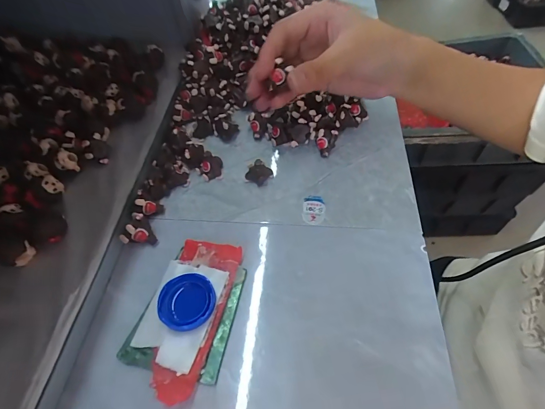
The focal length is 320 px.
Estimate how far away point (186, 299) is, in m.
0.214
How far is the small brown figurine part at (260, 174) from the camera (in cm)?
28.0
